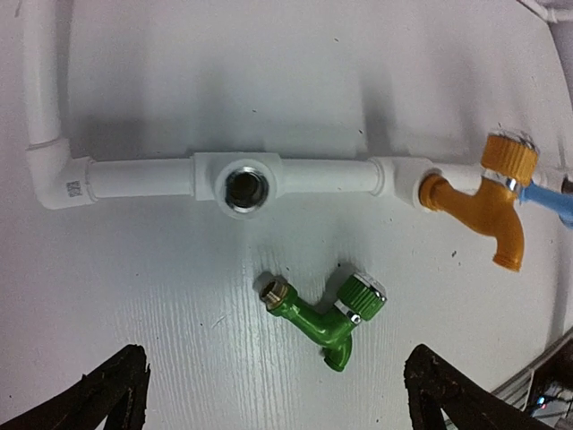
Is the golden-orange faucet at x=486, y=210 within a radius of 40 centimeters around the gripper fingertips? yes
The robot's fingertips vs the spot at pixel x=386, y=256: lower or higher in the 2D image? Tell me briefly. In the 2D image, the robot's fingertips appear lower than the spot at pixel x=386, y=256.
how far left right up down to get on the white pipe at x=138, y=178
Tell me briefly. Go 9.7 centimeters left and 2.3 centimeters up.
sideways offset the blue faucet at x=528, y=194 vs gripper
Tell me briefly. It's 26.1 centimeters right.
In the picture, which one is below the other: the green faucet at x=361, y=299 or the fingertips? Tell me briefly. In the picture, the fingertips are below the green faucet at x=361, y=299.
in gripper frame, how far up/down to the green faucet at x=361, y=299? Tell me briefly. The gripper should go 7.5 centimeters down.
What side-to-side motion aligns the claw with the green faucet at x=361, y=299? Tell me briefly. From here, 6.4 centimeters right.
